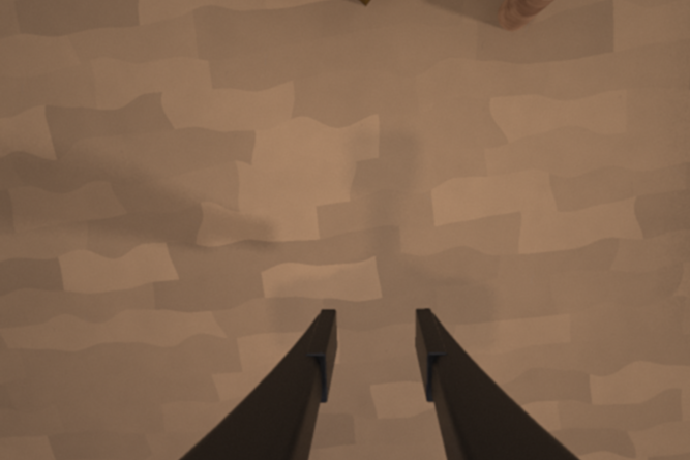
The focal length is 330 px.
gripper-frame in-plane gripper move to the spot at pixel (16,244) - 246 mm left / 13 mm up
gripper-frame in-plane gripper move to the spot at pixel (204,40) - 103 mm left / 142 mm up
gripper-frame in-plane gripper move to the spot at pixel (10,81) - 228 mm left / 119 mm up
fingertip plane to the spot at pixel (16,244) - 84 mm
